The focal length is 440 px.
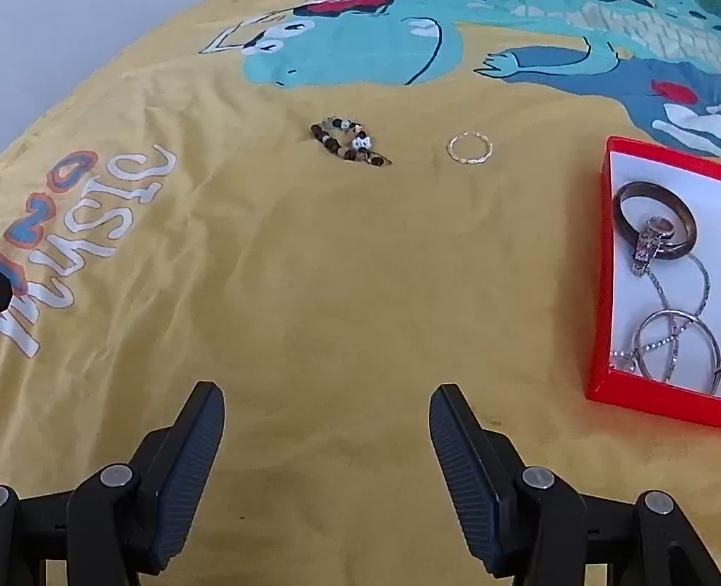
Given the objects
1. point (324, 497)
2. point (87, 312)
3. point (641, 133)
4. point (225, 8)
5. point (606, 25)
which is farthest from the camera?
point (225, 8)

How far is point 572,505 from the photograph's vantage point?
0.07 m

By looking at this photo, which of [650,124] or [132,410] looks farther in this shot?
[650,124]

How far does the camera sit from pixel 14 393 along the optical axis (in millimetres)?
261

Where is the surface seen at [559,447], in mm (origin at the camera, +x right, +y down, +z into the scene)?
(105, 81, 202)

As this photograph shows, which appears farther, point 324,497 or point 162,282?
point 162,282

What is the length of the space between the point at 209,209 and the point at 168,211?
4.6 centimetres

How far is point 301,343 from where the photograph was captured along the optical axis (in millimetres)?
268

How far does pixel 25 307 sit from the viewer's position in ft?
1.03

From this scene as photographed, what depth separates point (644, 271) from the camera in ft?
0.84

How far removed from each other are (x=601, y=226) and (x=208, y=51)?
68.2cm

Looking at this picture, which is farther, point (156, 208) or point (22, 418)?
point (156, 208)

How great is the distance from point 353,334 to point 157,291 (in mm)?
160

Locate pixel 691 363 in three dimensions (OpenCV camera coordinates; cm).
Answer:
(20.7, 4.5, 21.2)

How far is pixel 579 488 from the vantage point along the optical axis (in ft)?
0.61

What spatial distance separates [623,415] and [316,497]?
172 mm

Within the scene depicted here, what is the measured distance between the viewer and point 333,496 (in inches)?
8.11

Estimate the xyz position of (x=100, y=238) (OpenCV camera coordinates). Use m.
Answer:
(-0.248, -0.051, 0.363)

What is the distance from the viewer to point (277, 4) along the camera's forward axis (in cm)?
79.3

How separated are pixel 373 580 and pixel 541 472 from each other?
143 mm

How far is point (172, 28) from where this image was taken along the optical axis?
2.784 ft

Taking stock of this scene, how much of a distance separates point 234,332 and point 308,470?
0.355 ft

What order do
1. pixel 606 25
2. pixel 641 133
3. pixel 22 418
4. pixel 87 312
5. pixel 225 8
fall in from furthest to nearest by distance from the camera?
pixel 225 8 → pixel 606 25 → pixel 641 133 → pixel 87 312 → pixel 22 418
